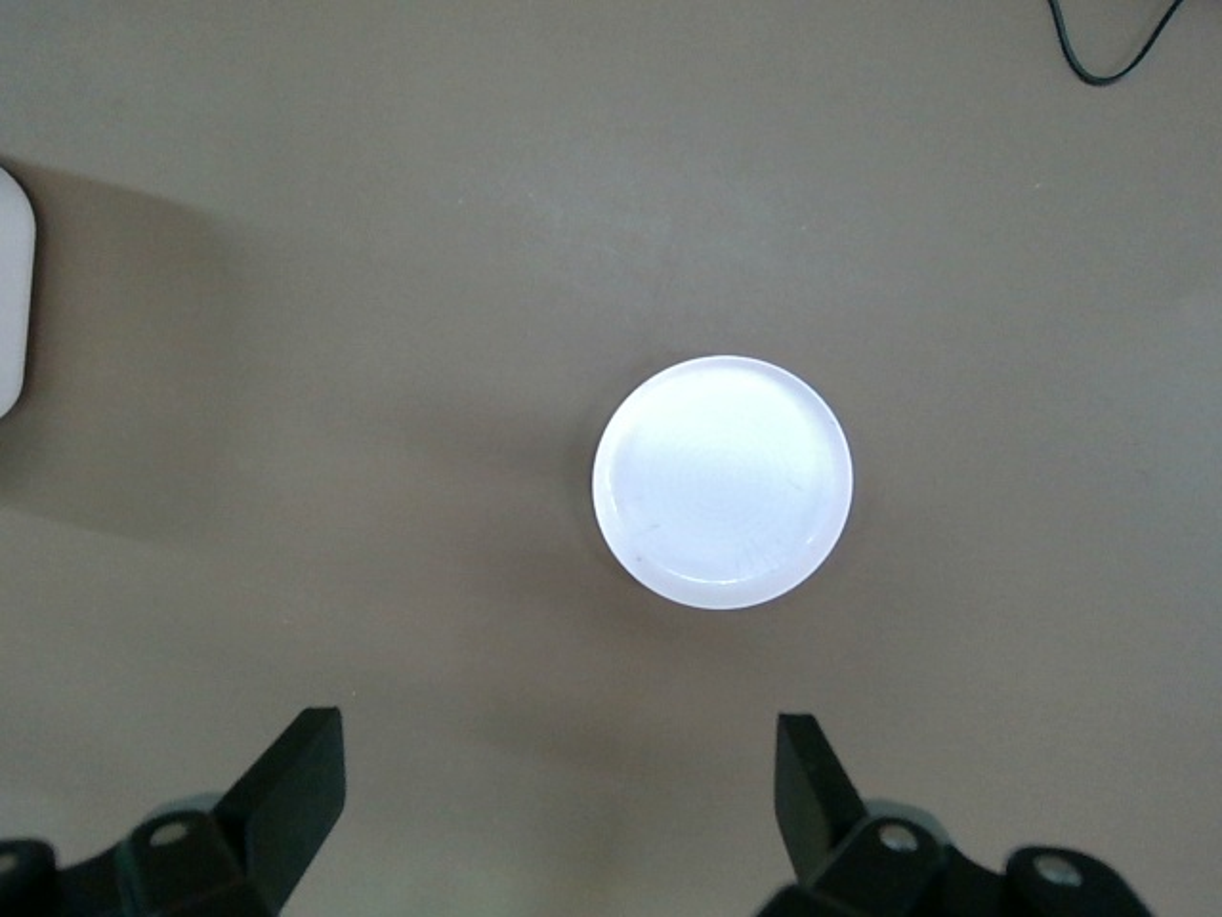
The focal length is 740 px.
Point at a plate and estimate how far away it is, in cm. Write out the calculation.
Location: (722, 463)
Edges: (592, 482), (852, 482)
Size in pixels = 852 - 592 = 260 px
Actual size ≈ 18.6 cm
Depth = focal length * actual size / size in pixels = 740 * 18.6 / 260 = 52.9 cm
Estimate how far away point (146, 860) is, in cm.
10.0
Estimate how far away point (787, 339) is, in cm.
52.3
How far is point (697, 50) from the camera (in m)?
0.49
